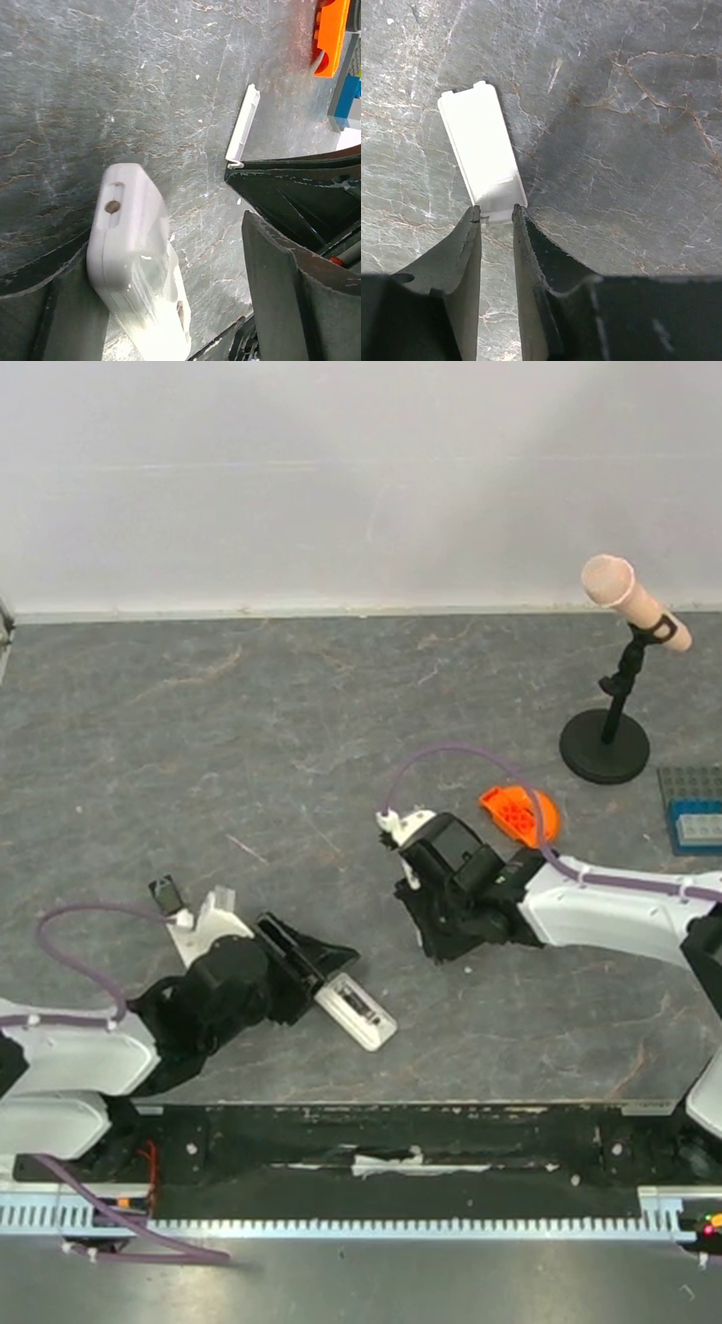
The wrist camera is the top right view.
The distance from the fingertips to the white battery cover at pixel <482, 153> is 3 centimeters.
